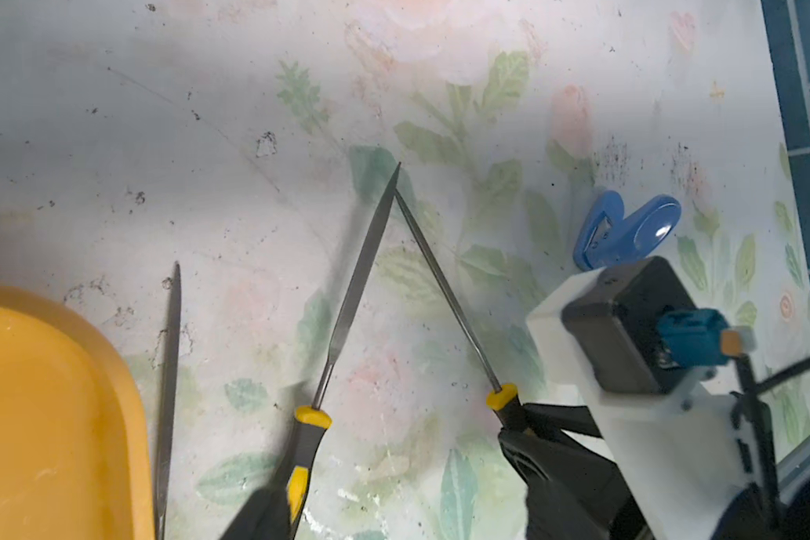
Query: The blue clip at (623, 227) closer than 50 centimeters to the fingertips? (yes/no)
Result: Yes.
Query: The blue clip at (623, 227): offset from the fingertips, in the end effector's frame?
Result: Right 14.1 centimeters, down 8.4 centimeters, forward 23.3 centimeters.
